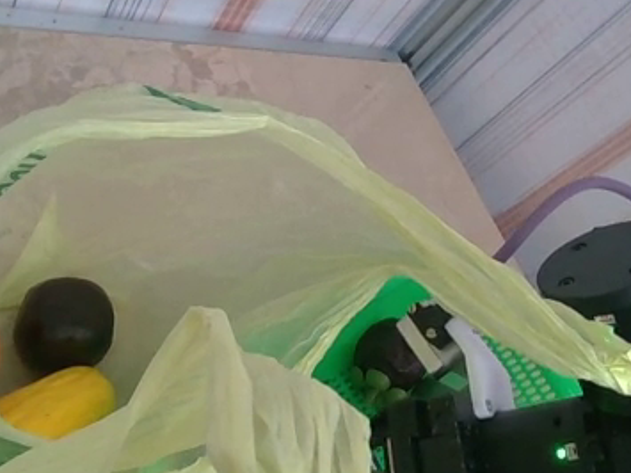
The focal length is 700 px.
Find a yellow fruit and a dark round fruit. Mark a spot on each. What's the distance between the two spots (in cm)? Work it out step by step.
Yellow fruit: at (55, 406), depth ≈ 37.8 cm
Dark round fruit: at (63, 326), depth ≈ 40.1 cm
Offset in the image plane ≈ 4.2 cm
Depth offset = 40.1 - 37.8 = 2.3 cm
Straight-line distance = sqrt(offset in the image plane^2 + depth offset^2) = sqrt(4.2^2 + 2.3^2) = 4.8 cm
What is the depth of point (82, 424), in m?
0.39
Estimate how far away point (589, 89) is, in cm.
77.0
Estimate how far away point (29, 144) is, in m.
0.21
